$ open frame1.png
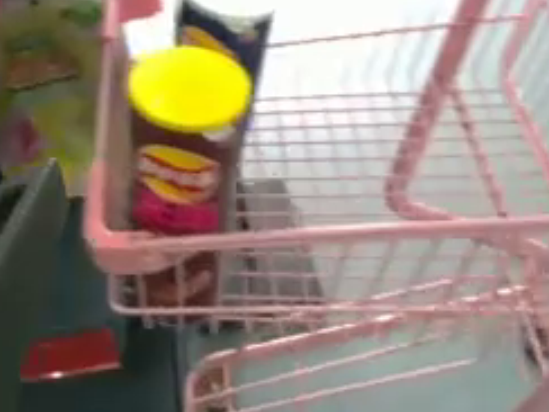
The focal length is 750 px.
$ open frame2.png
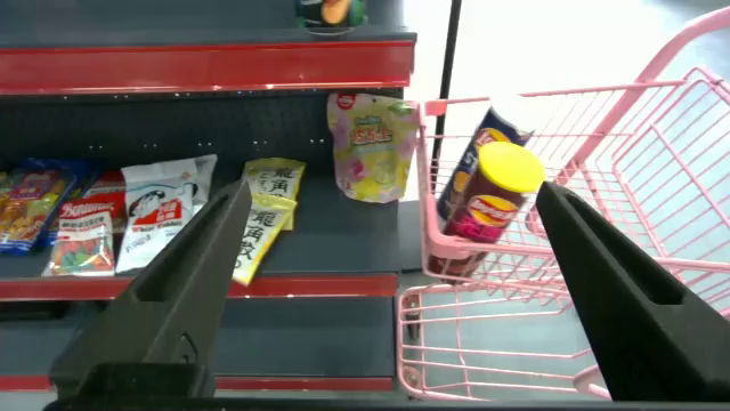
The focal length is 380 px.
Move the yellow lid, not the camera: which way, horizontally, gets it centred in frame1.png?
right
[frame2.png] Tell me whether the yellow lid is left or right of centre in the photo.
right
